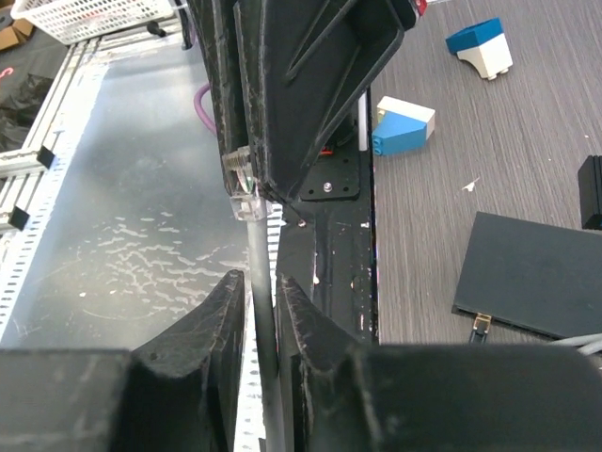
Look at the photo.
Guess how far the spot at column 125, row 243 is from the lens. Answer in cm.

51.1 cm.

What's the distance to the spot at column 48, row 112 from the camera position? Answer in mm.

705 mm.

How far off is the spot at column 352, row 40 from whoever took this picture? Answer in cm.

14.8 cm.

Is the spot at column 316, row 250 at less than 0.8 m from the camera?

Yes.

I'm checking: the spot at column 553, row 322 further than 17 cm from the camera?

Yes.

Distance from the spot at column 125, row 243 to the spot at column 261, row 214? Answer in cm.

44.1 cm.

